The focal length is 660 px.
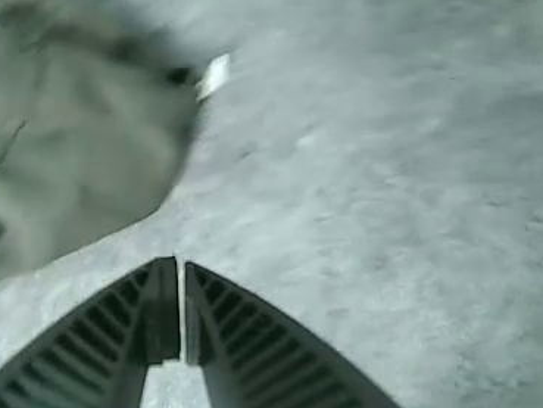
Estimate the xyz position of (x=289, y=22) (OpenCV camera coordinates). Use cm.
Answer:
(0.6, -6.4, 23.2)

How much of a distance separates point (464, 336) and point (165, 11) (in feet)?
0.533

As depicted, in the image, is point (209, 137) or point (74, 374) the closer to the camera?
point (74, 374)

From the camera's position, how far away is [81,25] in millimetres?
209

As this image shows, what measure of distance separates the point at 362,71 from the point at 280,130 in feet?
0.117

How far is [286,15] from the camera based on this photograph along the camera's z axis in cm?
23.1

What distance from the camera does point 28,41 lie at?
195 mm

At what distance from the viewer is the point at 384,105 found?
0.781ft

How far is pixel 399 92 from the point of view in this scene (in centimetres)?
23.7

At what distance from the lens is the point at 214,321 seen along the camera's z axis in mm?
115

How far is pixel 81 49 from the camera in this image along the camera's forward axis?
0.201 m

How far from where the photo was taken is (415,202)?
0.808 feet

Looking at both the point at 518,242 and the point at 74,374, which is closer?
the point at 74,374

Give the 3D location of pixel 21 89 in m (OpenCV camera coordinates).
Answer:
(-0.076, -0.035, 0.195)

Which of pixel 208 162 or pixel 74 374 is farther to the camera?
pixel 208 162

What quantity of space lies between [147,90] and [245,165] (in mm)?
53

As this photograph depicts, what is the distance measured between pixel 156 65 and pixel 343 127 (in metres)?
0.070

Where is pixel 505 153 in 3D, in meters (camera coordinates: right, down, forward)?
(0.082, -0.018, 0.242)

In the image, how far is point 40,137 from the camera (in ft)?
0.697

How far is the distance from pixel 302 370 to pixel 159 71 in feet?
0.481

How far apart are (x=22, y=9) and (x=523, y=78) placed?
171 mm

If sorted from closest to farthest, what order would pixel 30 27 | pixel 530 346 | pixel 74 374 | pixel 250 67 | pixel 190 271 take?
pixel 74 374, pixel 190 271, pixel 30 27, pixel 250 67, pixel 530 346

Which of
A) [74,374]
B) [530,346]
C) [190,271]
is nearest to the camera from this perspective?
[74,374]
